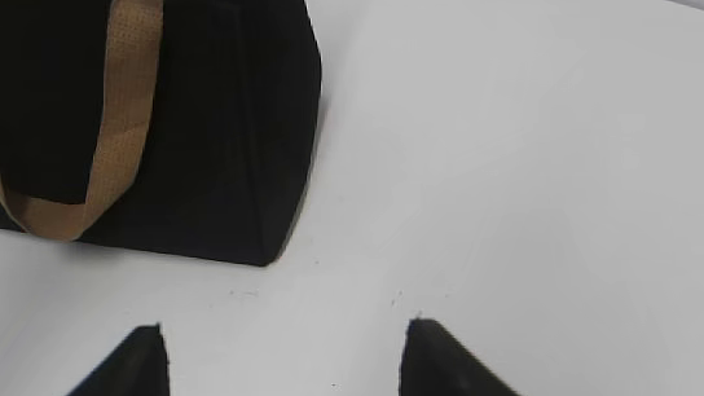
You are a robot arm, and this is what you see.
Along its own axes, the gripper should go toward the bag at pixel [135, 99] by seven centimetres left and zero centimetres up.
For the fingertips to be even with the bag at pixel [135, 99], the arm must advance twenty-four centimetres.
